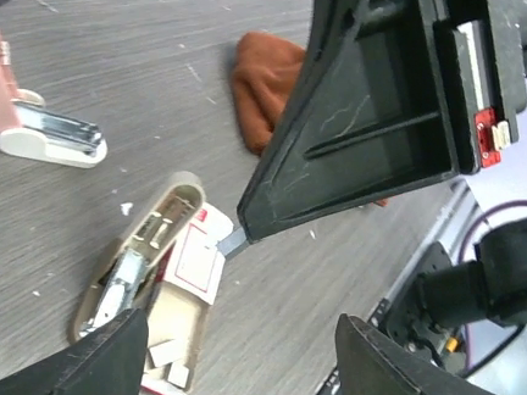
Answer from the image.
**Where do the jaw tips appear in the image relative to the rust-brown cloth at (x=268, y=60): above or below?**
below

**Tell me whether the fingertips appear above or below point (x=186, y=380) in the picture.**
above

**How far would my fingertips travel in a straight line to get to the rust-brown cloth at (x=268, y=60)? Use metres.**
0.328 m

